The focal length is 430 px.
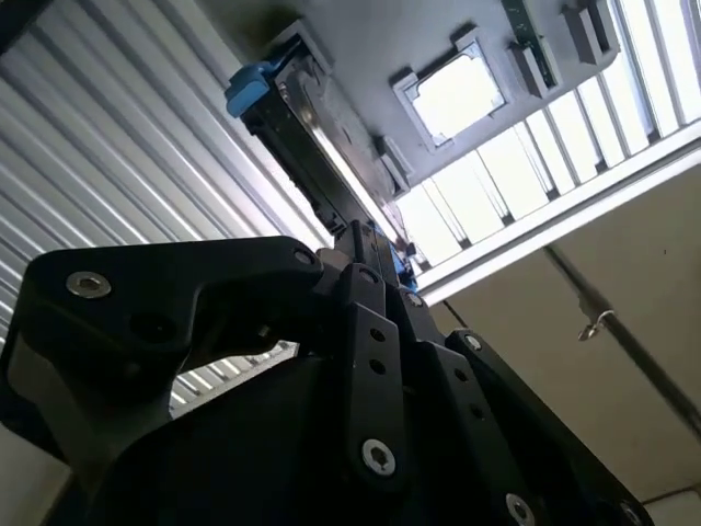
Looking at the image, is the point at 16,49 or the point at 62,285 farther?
the point at 16,49

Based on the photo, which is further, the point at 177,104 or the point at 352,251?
the point at 177,104

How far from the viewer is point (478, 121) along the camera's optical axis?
303mm

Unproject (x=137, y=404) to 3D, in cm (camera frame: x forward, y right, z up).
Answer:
(6.8, -3.4, -2.3)

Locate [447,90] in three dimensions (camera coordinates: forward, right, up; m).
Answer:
(0.283, 0.064, 0.113)

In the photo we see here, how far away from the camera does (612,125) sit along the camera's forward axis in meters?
0.317

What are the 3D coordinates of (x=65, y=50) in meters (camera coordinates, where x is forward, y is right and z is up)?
(0.286, -0.190, 0.141)

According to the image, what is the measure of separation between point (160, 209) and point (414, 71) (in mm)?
223

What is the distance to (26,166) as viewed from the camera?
329 millimetres

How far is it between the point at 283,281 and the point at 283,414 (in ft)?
0.117

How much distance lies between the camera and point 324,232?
0.363 metres

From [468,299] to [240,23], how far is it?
1.088 feet

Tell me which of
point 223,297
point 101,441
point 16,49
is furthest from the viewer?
point 16,49

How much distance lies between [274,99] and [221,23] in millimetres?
159

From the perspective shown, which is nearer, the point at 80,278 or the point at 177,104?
the point at 80,278

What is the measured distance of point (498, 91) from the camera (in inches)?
11.24

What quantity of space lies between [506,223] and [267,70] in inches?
10.10

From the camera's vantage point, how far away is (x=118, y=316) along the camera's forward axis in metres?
0.069

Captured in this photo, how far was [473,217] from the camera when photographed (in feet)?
1.166

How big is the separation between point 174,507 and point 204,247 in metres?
0.055

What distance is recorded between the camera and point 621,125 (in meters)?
0.316

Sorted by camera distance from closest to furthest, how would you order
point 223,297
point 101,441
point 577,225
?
1. point 101,441
2. point 223,297
3. point 577,225

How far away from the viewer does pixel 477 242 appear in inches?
14.47
